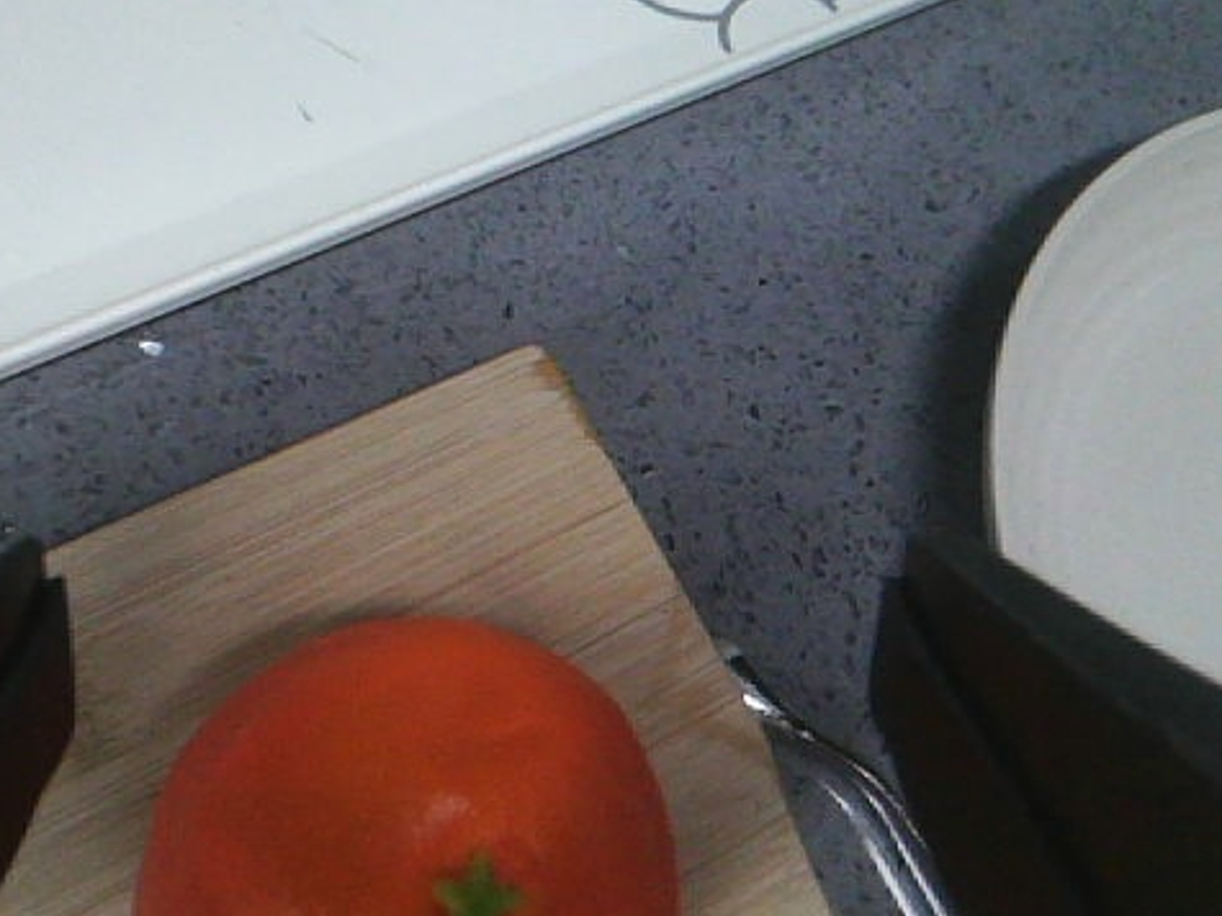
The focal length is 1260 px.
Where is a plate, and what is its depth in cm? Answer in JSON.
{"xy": [1146, 382], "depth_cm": 26.3}
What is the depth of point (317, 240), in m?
0.241
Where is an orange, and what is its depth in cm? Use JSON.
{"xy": [412, 819], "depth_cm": 14.4}
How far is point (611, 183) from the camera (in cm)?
26.9
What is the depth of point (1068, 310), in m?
0.255
